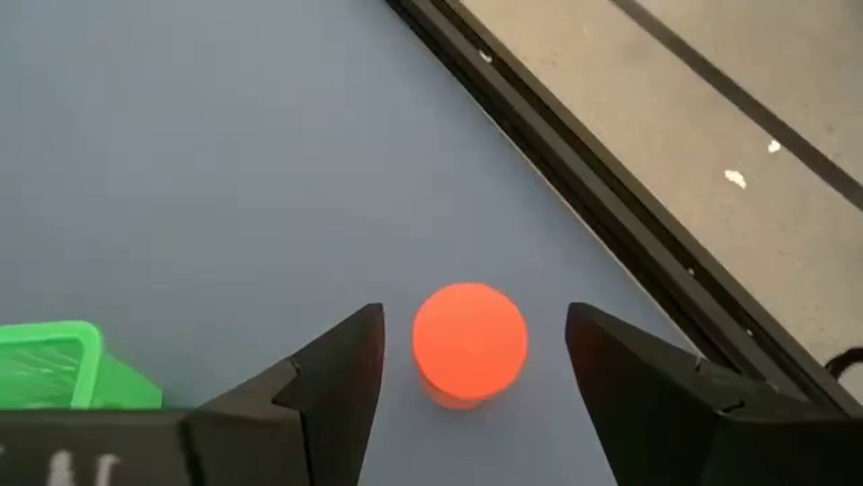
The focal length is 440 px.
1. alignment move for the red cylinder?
left by 0.1 inches; down by 0.1 inches
